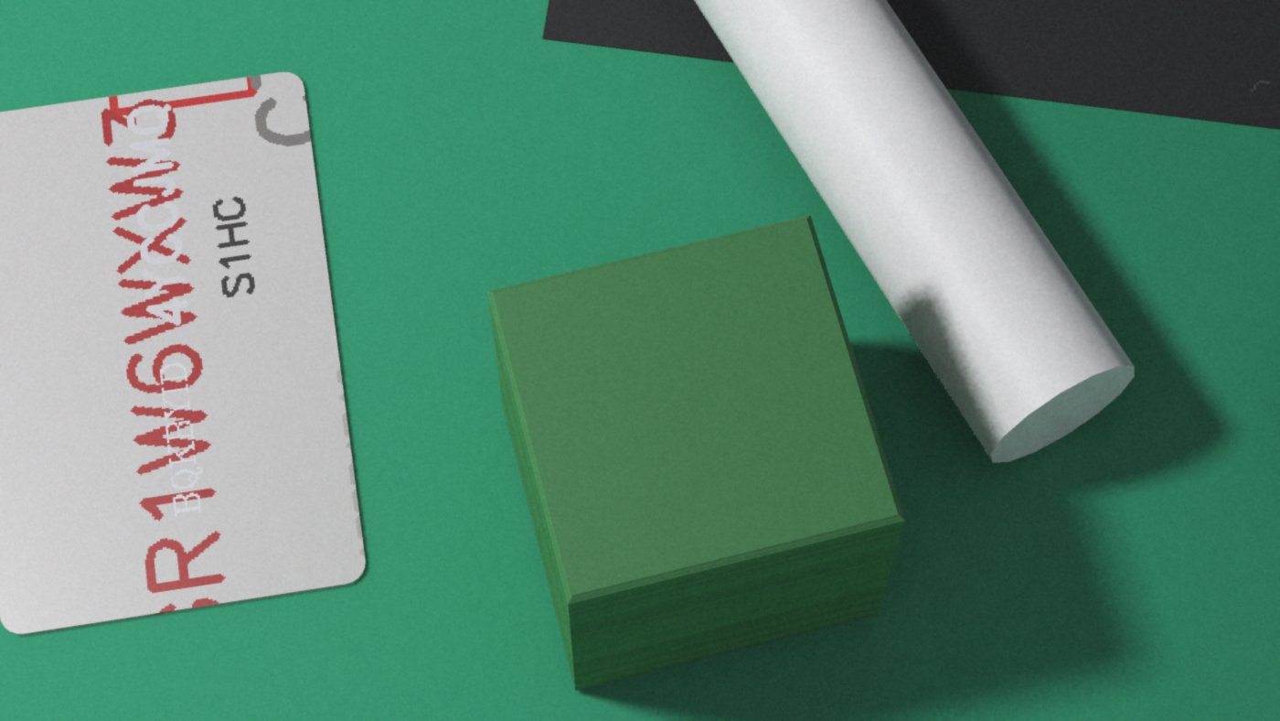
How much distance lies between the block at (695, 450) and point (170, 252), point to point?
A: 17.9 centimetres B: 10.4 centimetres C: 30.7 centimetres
B
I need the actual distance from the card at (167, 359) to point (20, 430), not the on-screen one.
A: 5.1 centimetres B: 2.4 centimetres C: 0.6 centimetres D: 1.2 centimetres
B
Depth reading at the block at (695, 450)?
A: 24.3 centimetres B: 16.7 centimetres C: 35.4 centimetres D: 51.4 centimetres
C
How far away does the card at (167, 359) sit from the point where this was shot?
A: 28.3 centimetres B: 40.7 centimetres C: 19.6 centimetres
B
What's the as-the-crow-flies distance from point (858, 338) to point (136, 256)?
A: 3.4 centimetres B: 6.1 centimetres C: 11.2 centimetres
C
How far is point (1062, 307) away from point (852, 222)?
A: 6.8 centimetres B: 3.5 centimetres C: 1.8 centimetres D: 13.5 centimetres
B
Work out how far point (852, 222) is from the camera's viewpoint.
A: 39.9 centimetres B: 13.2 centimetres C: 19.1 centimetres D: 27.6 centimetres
A
